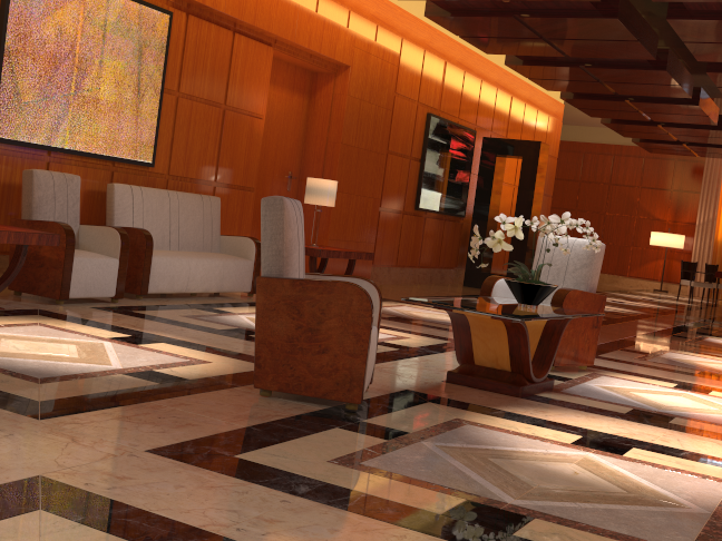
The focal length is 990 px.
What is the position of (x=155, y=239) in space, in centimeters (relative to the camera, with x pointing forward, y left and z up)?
(876, 184, 27)

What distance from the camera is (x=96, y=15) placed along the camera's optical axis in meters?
8.13

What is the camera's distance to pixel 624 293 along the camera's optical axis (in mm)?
22157

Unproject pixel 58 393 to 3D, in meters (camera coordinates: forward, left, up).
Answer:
(4.16, 1.29, -0.53)

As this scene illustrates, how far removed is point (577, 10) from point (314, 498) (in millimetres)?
8430

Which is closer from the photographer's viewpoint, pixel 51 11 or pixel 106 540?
pixel 106 540

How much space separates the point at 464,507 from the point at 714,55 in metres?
9.59

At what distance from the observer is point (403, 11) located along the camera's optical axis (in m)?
13.5

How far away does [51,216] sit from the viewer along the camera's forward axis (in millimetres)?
7403

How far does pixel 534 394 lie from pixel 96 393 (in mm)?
2756

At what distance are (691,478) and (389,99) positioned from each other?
9.46 m

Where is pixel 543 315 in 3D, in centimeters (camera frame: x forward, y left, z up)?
(567, -103, -25)

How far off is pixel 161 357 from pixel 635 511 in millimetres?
2794

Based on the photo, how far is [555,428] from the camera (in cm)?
497

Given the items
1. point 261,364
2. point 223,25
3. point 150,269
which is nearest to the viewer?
point 261,364

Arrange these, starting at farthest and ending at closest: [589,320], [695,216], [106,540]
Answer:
[695,216], [589,320], [106,540]

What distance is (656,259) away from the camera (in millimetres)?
26464

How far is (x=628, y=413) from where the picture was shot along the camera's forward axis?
225 inches

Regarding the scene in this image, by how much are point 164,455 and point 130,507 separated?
598 mm

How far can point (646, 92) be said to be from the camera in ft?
48.6

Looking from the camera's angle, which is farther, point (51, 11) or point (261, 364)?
point (51, 11)

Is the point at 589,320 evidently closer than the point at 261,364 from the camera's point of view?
No

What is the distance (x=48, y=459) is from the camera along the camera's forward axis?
3.18 m
